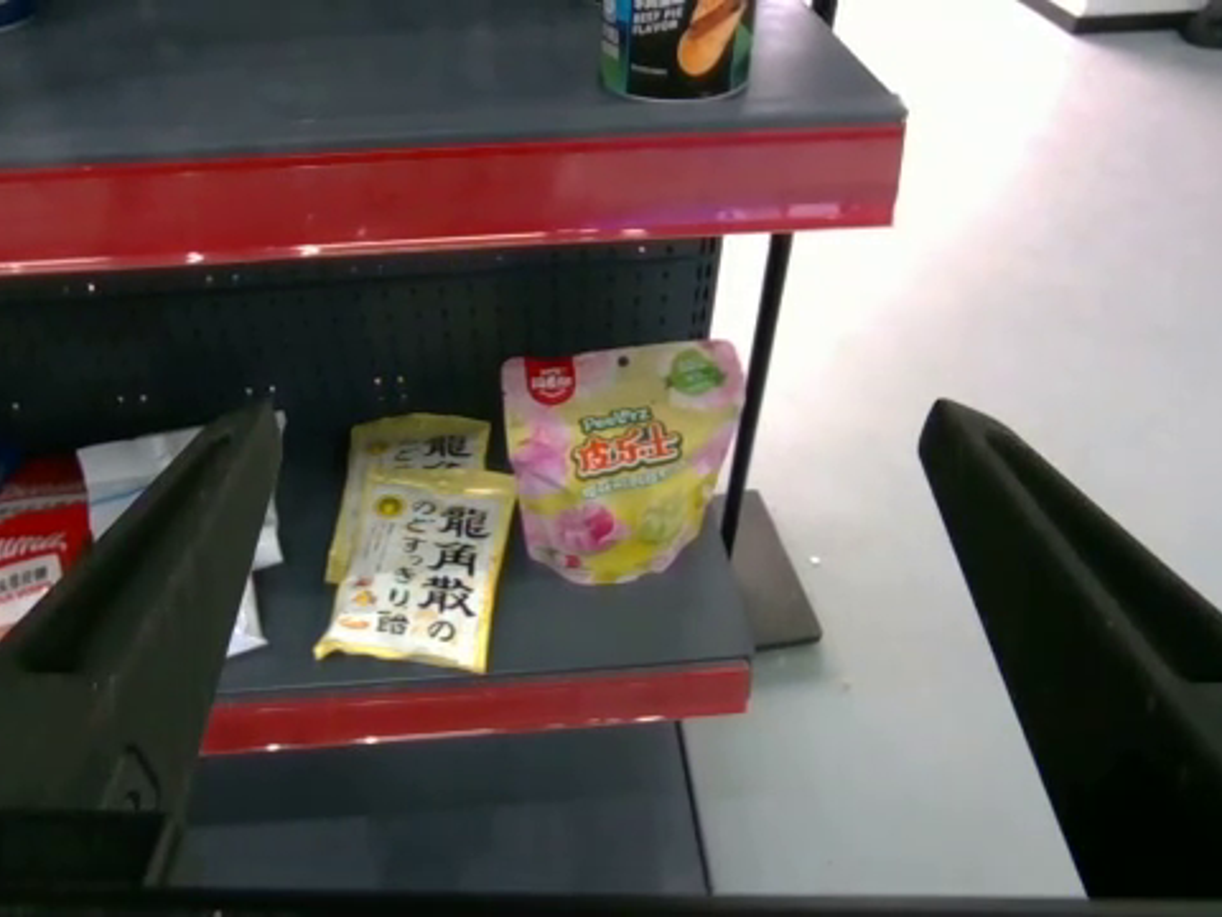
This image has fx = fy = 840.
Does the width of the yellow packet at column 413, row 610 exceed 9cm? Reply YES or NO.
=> YES
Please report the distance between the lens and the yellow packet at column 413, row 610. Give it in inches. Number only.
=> 25.5
